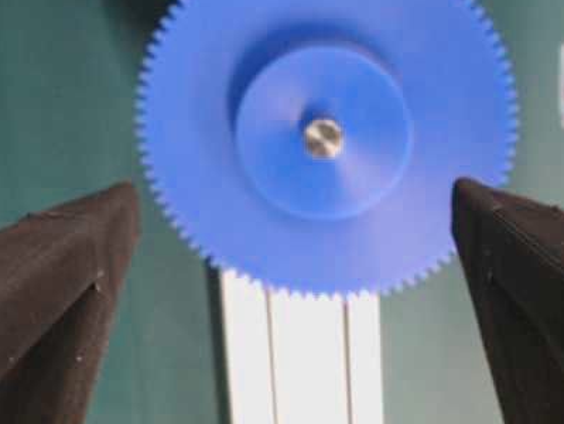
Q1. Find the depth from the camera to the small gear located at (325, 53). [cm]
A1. 27.6 cm.

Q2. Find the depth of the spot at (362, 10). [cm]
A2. 28.1 cm.

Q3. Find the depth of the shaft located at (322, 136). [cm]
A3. 28.0 cm.

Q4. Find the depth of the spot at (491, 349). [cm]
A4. 14.1 cm.

